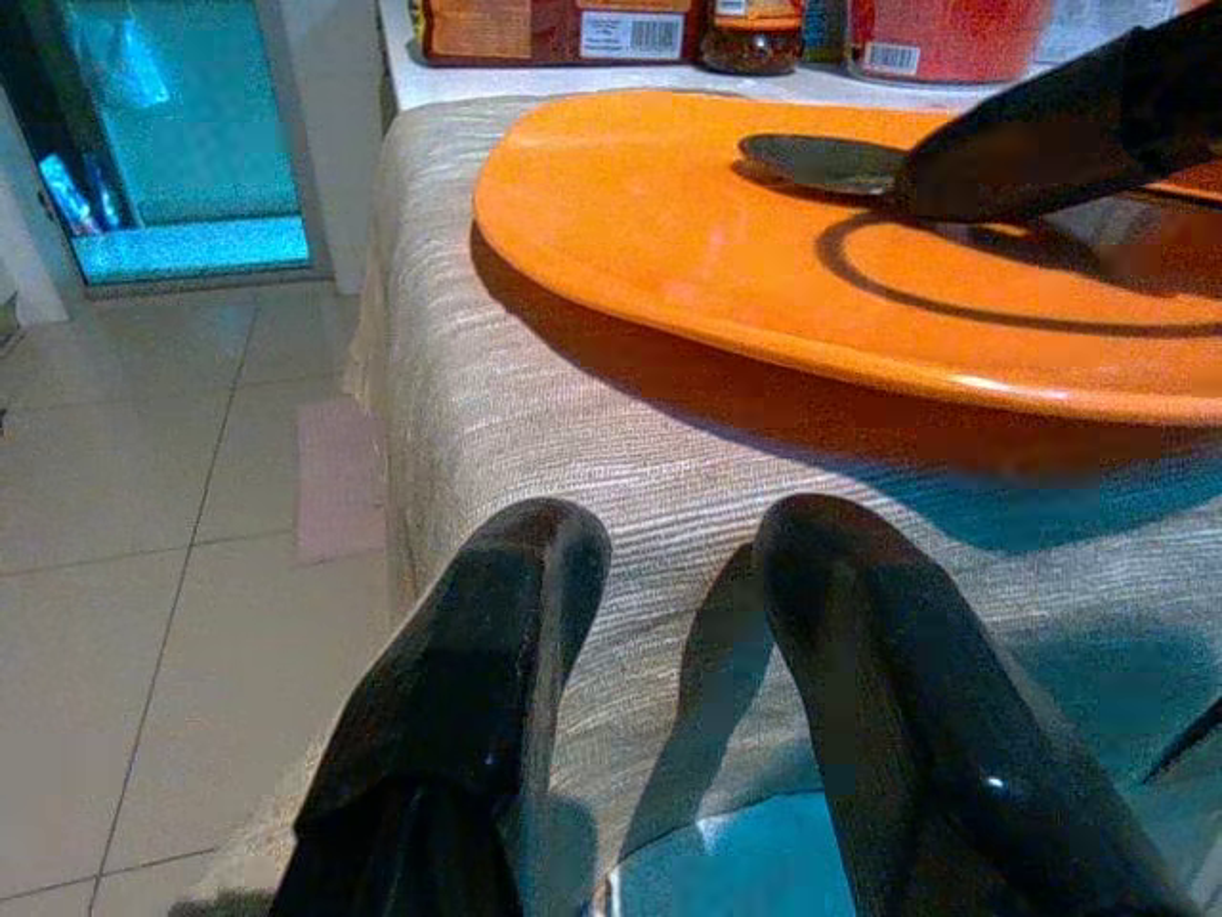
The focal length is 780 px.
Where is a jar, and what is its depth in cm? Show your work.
Pixel: (753, 37)
Edge pixels: (705, 37), (800, 37)
Size in pixels = 800 - 705 = 95 px
True size ≈ 5.6 cm
Distance from the camera = focal length × true size / size in pixels = 780 × 5.6 / 95 = 46.0 cm
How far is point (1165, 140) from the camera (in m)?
0.15
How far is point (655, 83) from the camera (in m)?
0.45
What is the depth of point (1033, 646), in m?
0.12
